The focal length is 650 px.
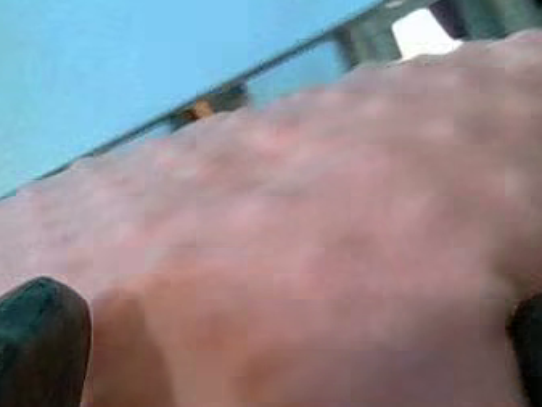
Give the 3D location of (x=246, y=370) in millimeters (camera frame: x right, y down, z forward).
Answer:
(-4, 24, 94)

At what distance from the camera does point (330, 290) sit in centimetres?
9.8

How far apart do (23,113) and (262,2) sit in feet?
0.535

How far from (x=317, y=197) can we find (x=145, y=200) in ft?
0.171

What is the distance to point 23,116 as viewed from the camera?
37.4 cm

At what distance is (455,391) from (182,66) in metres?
0.260

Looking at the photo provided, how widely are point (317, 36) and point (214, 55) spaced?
4.8 cm

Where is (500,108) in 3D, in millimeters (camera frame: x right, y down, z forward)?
(49, -20, 145)

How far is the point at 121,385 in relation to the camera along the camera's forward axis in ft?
0.336

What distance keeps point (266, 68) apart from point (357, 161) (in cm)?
18.9

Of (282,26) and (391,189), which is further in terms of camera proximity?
(282,26)

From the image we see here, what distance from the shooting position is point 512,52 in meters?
0.180

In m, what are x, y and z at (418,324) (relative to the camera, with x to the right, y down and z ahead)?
(0.021, 0.017, 0.091)

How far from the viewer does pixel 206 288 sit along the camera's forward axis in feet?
0.351

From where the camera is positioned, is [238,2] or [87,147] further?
[87,147]

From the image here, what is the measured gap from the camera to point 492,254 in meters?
0.099

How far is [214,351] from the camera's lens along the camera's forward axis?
9.8 centimetres

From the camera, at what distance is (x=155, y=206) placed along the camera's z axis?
0.147 metres

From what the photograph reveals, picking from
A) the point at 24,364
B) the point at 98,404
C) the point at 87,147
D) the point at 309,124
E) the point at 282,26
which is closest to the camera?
the point at 24,364

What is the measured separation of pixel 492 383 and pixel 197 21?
0.251 meters

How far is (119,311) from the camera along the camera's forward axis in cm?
11.2

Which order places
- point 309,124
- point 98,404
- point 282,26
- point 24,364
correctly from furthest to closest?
point 282,26, point 309,124, point 98,404, point 24,364

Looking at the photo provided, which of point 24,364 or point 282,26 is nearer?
point 24,364
